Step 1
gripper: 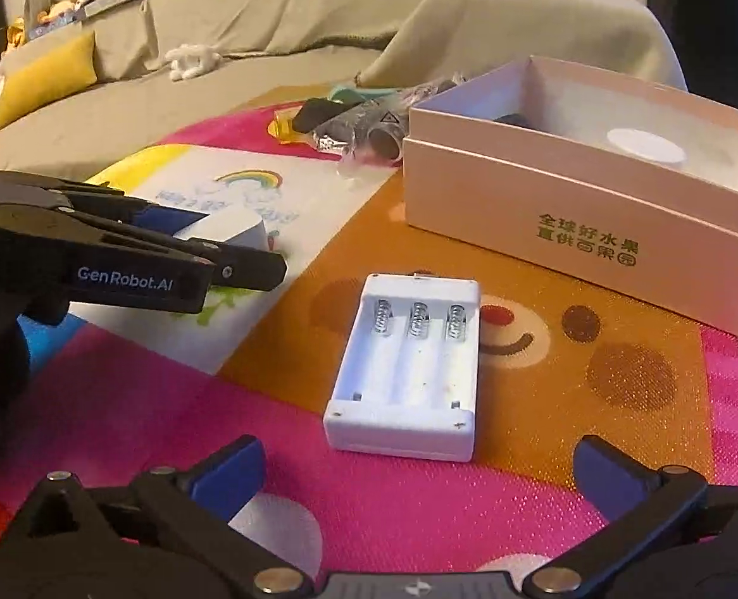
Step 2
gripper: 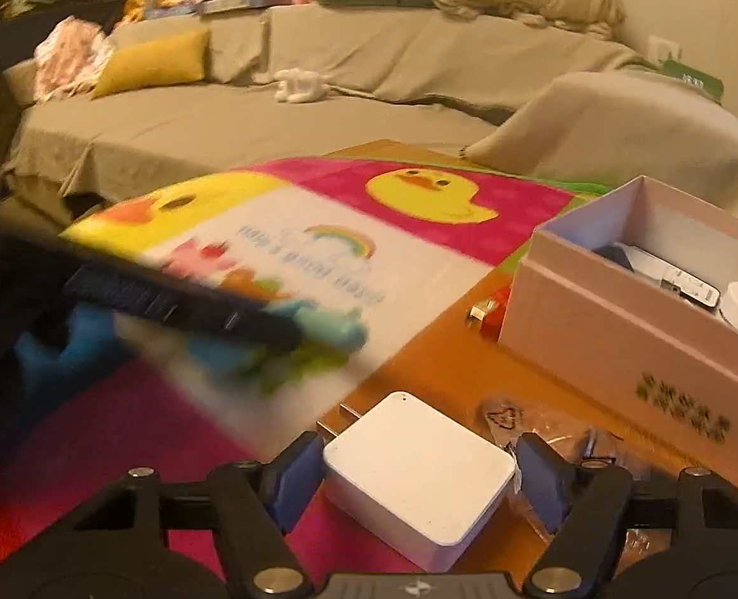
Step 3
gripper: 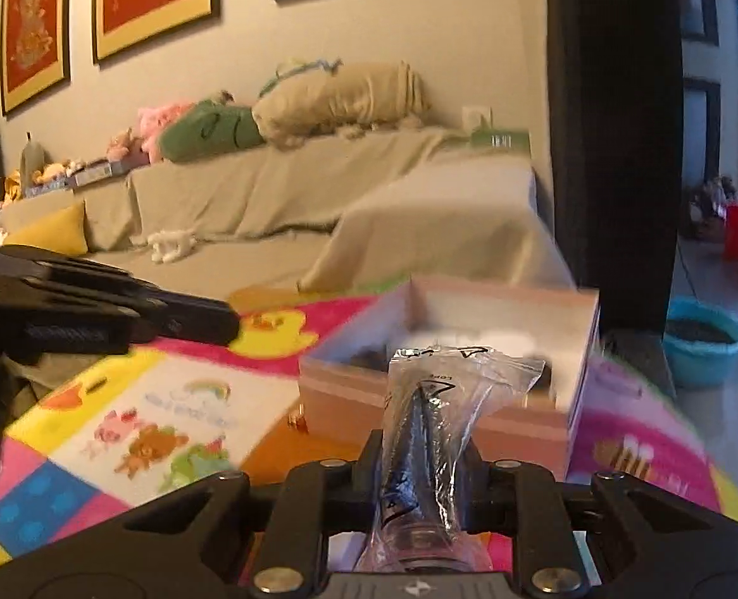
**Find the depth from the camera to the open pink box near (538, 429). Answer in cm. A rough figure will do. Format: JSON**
{"estimate_cm": 27}

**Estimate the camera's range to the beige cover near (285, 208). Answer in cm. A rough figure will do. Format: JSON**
{"estimate_cm": 133}

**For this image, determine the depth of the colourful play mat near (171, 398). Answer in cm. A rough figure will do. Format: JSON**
{"estimate_cm": 44}

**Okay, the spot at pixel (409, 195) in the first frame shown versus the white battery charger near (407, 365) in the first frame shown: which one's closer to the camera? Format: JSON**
{"estimate": "white battery charger near (407, 365) in the first frame shown"}

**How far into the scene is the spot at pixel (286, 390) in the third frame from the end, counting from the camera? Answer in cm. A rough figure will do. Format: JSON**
{"estimate_cm": 18}

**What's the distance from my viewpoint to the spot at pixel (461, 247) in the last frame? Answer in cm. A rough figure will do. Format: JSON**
{"estimate_cm": 59}

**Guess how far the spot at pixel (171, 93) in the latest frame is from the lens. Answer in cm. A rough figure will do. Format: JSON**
{"estimate_cm": 159}

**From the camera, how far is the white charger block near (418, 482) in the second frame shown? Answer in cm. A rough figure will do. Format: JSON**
{"estimate_cm": 13}

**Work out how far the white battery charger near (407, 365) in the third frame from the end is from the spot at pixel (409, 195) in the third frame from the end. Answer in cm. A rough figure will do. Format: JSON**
{"estimate_cm": 11}

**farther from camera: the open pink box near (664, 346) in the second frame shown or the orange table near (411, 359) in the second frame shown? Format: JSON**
{"estimate": "orange table"}

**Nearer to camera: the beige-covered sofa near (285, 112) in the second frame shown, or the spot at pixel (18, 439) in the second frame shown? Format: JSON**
{"estimate": "spot at pixel (18, 439) in the second frame shown"}

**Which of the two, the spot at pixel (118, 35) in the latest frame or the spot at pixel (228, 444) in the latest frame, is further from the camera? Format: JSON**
{"estimate": "spot at pixel (118, 35) in the latest frame"}

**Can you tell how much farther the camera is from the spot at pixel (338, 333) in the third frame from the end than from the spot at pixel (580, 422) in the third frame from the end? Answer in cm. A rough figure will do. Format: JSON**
{"estimate_cm": 5}

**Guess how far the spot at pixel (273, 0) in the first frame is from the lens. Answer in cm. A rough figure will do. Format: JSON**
{"estimate_cm": 106}

